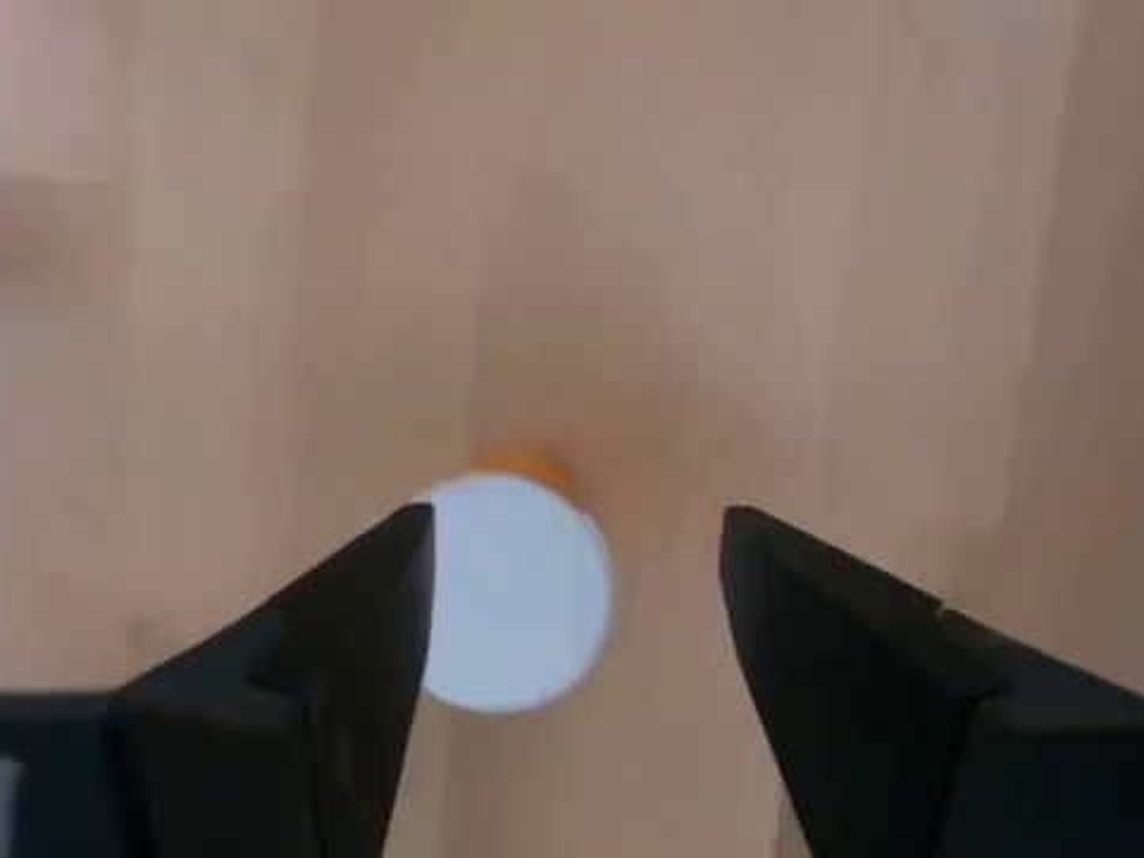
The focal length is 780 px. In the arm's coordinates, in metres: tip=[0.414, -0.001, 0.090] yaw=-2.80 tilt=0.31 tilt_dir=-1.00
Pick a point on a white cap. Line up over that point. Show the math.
White cap: at (506, 594)
Going straight down, the gripper lands at: (582, 518)
Error right in the picture ≈ -0.014 m
Error up in the picture ≈ -0.015 m
Picture right, in the arm's axes = (cos(yaw), sin(yaw)) = (cos(-2.80), sin(-2.80)) = (-0.942, -0.335)
Picture up, in the arm's axes = (-sin(yaw), cos(yaw)) = (0.335, -0.942)
Move = error right × picture right + error up × picture up = -0.014 × (-0.942, -0.335) + (-0.015) × (0.335, -0.942) = (0.008, 0.019) m
Target = tip + move = (0.414, -0.001) + (0.008, 0.019) = (0.422, 0.018) m
Length of the move = √(0.008² + 0.019²) = 0.021 m
Already lined up (within 0.02 m)? 0.021 ≥ 0.02, so no
